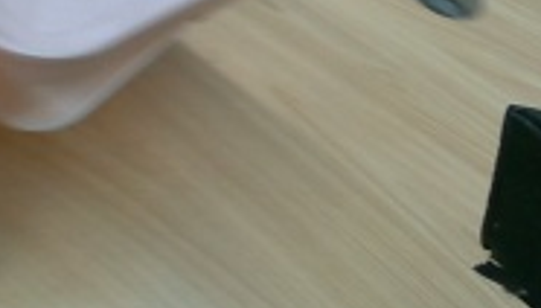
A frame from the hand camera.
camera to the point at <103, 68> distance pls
Roughly 0.196 m from the viewpoint.

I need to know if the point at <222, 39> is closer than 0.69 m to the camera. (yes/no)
yes

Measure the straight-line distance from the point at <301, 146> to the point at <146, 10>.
The distance is about 0.152 m.

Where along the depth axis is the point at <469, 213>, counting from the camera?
Approximately 0.340 m.

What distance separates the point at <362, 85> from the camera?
0.370 m.

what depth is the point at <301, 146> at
It's about 0.335 m away.

